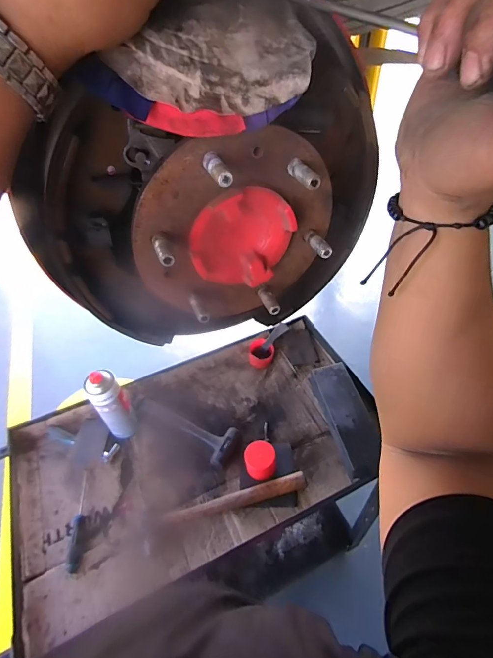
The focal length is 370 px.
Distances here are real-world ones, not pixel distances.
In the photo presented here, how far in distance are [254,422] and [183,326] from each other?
21.56 inches

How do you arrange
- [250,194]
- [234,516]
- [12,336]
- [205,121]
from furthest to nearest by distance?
[12,336]
[234,516]
[250,194]
[205,121]

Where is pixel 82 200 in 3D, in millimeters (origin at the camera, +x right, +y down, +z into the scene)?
(-126, -98, 277)

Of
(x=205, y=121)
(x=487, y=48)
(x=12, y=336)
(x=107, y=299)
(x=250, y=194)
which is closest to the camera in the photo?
(x=487, y=48)

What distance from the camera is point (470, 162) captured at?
16.9cm

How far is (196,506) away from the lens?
745mm

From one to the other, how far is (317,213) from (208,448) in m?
0.647

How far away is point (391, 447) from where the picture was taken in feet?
1.121

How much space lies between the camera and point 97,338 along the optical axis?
2.323 meters

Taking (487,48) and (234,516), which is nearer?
(487,48)

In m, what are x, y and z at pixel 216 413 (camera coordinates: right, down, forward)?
(-0.075, 0.208, 0.906)

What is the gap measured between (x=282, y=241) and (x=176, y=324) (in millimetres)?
141

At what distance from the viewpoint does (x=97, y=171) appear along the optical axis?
269mm

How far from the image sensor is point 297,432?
0.860 m

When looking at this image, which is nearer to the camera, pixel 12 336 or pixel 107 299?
pixel 107 299

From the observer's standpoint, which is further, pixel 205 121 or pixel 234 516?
pixel 234 516

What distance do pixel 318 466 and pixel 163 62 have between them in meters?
0.765

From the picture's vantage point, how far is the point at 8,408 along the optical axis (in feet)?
6.697

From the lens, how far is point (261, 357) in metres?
0.972

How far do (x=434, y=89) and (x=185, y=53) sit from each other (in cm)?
14.5

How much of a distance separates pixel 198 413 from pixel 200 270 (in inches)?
26.05

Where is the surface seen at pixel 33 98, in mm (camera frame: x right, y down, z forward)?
(-102, -110, 172)

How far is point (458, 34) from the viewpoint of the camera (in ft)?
0.531
